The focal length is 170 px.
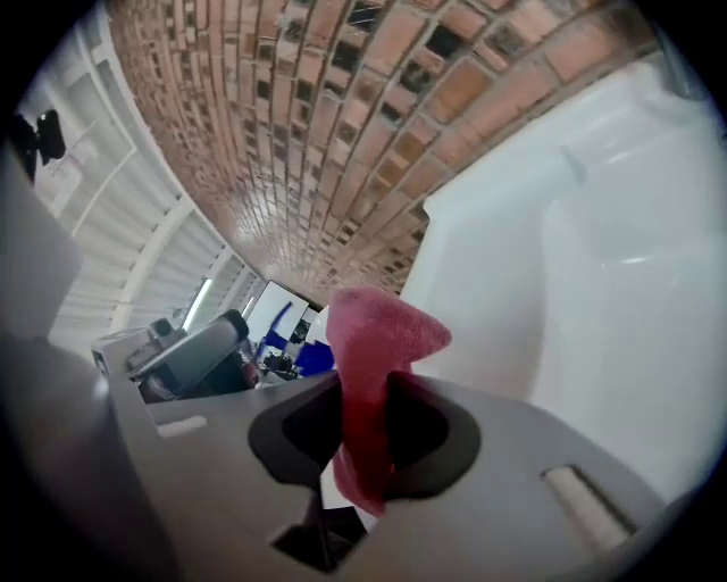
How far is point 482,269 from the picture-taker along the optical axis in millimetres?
201

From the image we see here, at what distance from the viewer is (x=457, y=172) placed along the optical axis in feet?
0.90

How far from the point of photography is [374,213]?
486 millimetres

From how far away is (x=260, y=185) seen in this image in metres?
0.59

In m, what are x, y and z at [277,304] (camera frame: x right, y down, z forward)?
(-1.621, 0.325, 2.951)

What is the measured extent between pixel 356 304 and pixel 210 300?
14.932 feet

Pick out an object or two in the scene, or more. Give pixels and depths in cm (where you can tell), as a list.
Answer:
- cloth [373,341]
- blue dispenser [304,355]: 11.7 cm

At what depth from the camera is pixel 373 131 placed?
0.890 ft

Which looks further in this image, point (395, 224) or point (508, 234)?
point (395, 224)

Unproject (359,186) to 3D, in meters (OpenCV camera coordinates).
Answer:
(-0.018, -0.262, 0.418)

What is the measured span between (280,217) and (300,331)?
2.90m

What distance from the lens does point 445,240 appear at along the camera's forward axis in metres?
0.29

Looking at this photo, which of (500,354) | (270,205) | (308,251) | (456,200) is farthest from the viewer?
(308,251)

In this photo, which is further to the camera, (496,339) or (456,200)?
(456,200)

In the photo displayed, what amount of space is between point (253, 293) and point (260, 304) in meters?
2.01

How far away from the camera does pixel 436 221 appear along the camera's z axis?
1.096 ft

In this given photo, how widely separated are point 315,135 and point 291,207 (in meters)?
0.38

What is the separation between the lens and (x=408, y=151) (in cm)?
28.3
